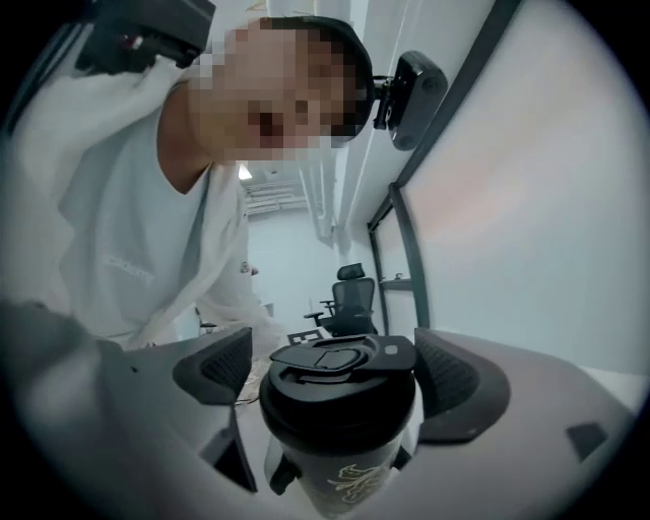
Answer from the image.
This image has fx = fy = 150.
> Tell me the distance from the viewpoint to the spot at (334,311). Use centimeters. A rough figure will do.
165cm
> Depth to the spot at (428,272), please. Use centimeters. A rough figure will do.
103cm
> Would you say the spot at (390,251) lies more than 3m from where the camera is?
No
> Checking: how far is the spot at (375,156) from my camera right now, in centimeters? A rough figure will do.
96cm
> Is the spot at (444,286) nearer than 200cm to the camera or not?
Yes
